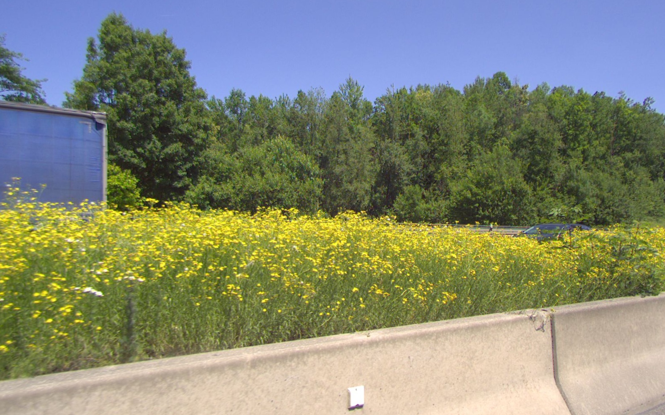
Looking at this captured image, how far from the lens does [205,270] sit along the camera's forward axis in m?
2.43

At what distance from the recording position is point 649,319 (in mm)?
3941

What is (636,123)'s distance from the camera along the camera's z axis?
220 ft

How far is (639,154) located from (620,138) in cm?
716

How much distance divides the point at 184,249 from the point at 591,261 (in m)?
4.11

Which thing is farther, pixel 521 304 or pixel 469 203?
pixel 469 203

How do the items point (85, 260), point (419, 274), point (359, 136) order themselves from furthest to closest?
point (359, 136) → point (419, 274) → point (85, 260)

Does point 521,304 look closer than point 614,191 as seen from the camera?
Yes

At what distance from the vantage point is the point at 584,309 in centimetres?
338

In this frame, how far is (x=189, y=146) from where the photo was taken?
23.8 m

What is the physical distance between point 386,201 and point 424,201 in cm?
481

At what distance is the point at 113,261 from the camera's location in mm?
2190

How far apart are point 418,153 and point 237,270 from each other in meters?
58.0

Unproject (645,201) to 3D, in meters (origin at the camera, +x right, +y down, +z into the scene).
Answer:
(46.89, -0.85, 63.11)

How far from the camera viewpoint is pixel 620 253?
4.41m

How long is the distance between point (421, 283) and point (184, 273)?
1664 mm

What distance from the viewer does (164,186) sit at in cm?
1195

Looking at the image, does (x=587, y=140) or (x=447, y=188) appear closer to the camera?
(x=447, y=188)

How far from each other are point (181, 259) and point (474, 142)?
60.0m

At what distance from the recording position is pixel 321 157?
63.6 meters

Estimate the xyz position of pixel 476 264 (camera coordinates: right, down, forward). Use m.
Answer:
(1.25, 0.47, 3.61)

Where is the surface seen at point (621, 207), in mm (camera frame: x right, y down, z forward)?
(37821, 44, 55078)

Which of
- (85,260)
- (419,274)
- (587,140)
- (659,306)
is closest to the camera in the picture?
(85,260)
